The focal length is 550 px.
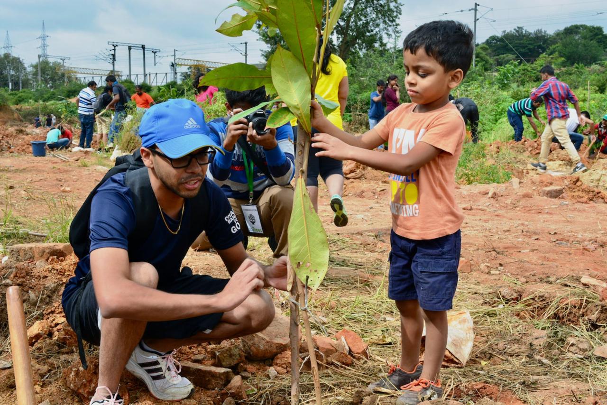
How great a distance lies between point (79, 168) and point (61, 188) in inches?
86.1

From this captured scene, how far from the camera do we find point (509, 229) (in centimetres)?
565

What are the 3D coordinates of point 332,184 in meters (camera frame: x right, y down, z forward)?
(0.21, -0.13, 3.97)

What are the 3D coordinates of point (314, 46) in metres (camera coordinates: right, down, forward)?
(0.03, -0.44, 1.55)

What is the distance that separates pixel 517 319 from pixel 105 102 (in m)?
10.2

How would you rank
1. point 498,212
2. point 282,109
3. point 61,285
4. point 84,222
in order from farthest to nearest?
1. point 498,212
2. point 61,285
3. point 84,222
4. point 282,109

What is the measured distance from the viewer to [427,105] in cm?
220

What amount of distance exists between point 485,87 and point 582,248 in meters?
15.4

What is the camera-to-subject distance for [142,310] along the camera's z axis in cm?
180

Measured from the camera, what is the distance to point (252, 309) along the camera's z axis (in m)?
2.19

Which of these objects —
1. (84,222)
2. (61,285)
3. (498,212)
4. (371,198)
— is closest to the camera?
(84,222)

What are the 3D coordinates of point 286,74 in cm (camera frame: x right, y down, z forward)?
(-5, -36, 155)

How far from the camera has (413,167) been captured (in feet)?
6.68

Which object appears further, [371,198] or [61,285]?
[371,198]

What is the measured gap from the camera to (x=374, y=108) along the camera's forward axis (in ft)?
35.0

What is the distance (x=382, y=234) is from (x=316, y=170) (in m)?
1.50

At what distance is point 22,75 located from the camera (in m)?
67.8

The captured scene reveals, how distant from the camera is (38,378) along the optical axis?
2.37m

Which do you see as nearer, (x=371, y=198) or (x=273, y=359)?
(x=273, y=359)

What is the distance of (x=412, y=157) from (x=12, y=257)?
99.0 inches

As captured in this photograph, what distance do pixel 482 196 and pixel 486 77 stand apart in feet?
56.4

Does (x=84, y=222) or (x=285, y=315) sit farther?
(x=285, y=315)

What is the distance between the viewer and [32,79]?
224 feet
